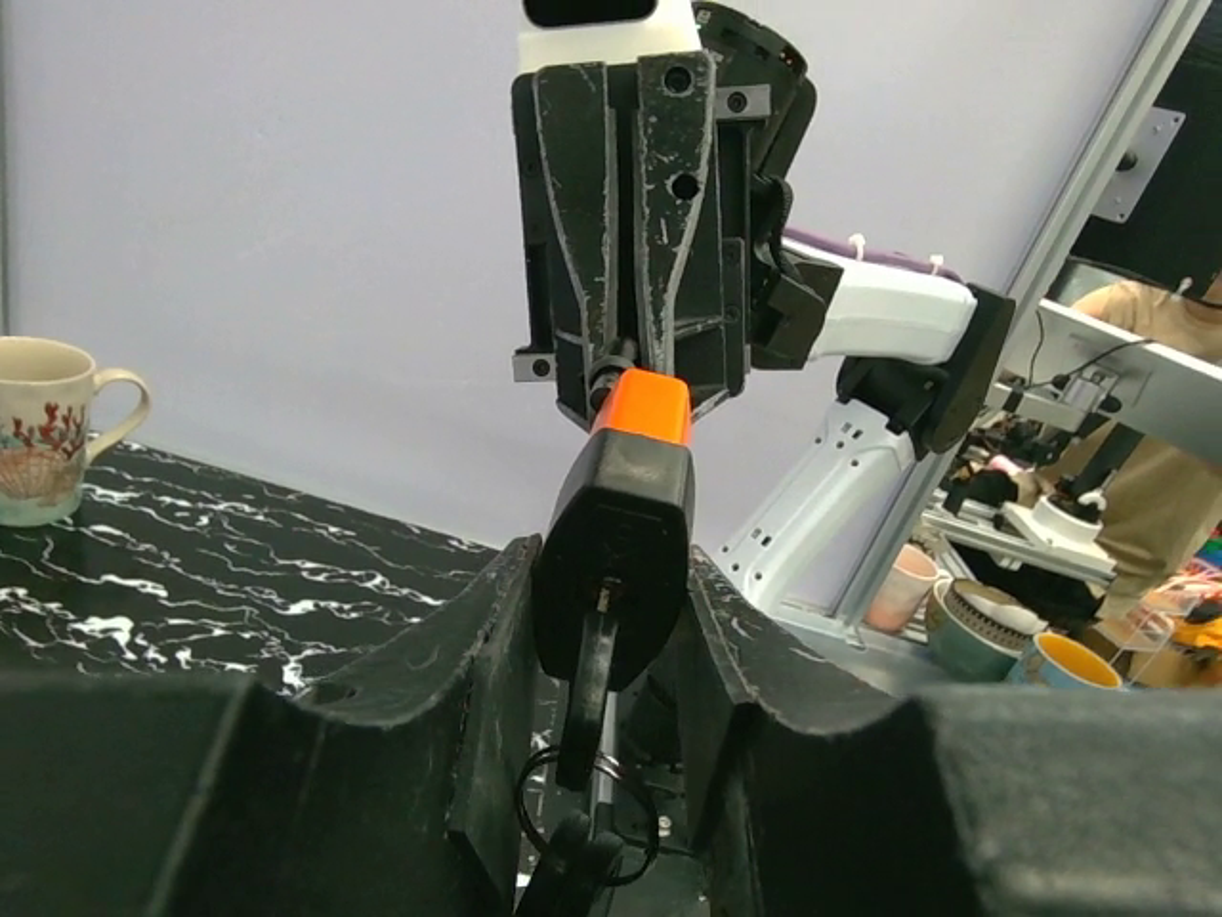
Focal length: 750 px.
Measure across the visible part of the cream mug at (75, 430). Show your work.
True size ≈ 14.1 cm
Edge pixels: (75, 348), (75, 509)
Apparent size = 509 - 348 = 161 px
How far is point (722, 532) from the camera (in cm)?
89.7
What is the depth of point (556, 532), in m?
0.12
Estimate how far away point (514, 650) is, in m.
0.09
